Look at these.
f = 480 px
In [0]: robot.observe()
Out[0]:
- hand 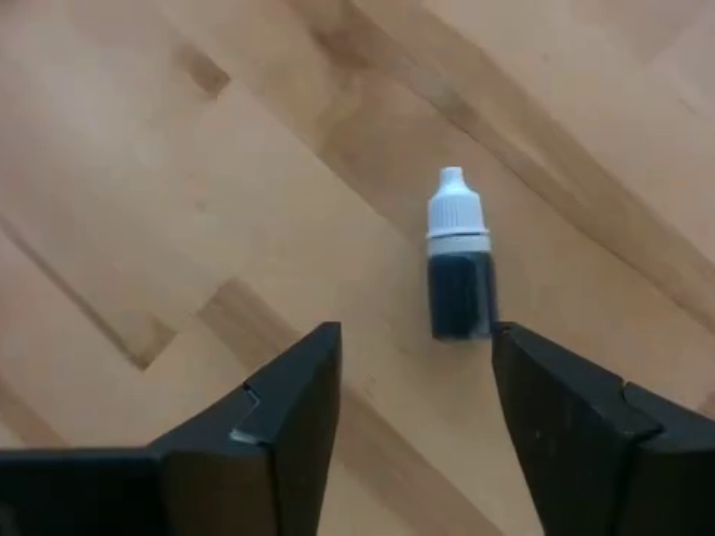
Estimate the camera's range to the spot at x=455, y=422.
Seen from the camera, the spot at x=455, y=422 lies at a depth of 143 millimeters.
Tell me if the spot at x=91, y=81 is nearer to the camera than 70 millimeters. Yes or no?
no
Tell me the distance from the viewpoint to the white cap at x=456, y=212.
The distance between the lens and the white cap at x=456, y=212 is 135 millimeters.
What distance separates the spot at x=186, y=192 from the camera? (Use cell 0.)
Measured from the camera, the spot at x=186, y=192 is 157 millimeters away.
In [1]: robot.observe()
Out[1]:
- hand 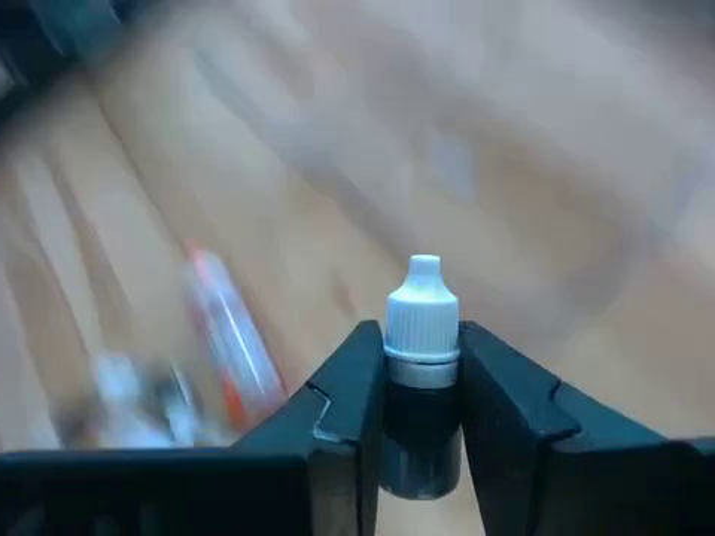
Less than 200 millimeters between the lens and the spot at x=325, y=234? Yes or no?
no
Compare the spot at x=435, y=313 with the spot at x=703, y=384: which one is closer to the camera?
Of the two, the spot at x=435, y=313 and the spot at x=703, y=384, the one nearest the camera is the spot at x=435, y=313.
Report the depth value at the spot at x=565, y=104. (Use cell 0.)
The estimated depth of the spot at x=565, y=104 from the camera is 144 millimeters.
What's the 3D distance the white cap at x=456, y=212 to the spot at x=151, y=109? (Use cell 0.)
In the real scene, the white cap at x=456, y=212 and the spot at x=151, y=109 are separated by 104 millimeters, point to point.
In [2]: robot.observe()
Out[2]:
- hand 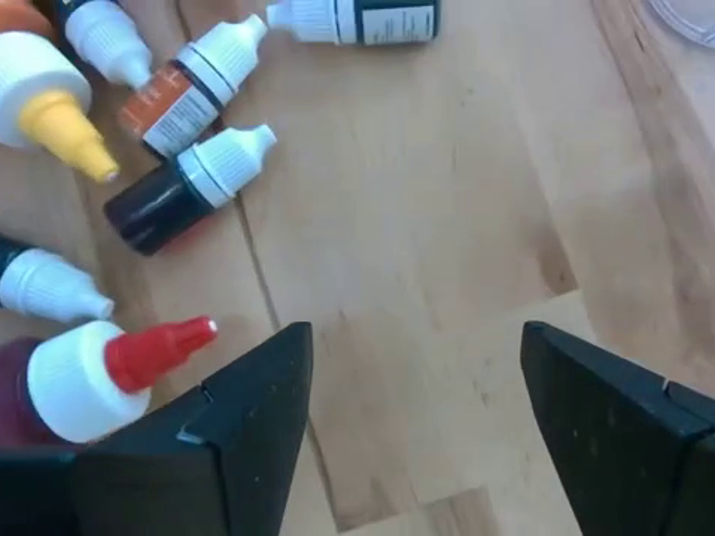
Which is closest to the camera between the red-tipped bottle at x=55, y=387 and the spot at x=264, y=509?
Of the two, the red-tipped bottle at x=55, y=387 and the spot at x=264, y=509, the one nearest the camera is the spot at x=264, y=509.
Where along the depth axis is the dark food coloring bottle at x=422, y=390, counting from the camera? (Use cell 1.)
The dark food coloring bottle at x=422, y=390 appears at a camera distance of 89 millimeters.
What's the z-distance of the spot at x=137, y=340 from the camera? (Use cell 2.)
The z-distance from the camera to the spot at x=137, y=340 is 123 millimeters.
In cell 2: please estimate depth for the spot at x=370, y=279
From where the picture was taken, the spot at x=370, y=279 is about 142 millimeters away.
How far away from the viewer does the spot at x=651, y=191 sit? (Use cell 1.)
From where the picture was taken, the spot at x=651, y=191 is about 265 millimeters away.
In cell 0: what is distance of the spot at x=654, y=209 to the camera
The spot at x=654, y=209 has a depth from the camera of 140 millimeters.
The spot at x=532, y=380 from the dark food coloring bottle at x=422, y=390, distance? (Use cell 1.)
The Euclidean distance from the spot at x=532, y=380 to the dark food coloring bottle at x=422, y=390 measures 22 millimeters.
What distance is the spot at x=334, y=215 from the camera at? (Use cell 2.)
Seen from the camera, the spot at x=334, y=215 lies at a depth of 144 millimeters.
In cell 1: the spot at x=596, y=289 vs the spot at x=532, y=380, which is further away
For the spot at x=596, y=289 versus the spot at x=532, y=380, the deeper object is the spot at x=596, y=289.
